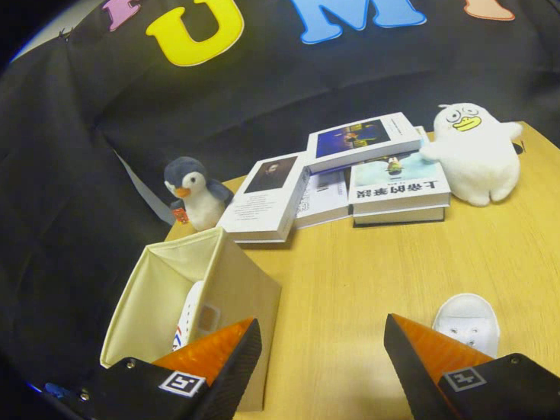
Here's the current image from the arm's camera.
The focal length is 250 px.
- I need to know which is nearer the camera, the spot at 312,307 or the spot at 379,313. Tell me briefly.
- Closer: the spot at 379,313
- Guess how far the spot at 414,237 is from the lens. Tell me briefly.
- I'd say 37.3cm.
- dist the spot at 280,171 to the spot at 379,313? Tell me briefly.
- Approximately 43.5cm.
- Give the depth of the spot at 122,190 relative to the camera. Tell me briefly.
- It's about 104.3cm away.
- The spot at 366,91: more than 90cm from the lens or not?
- No
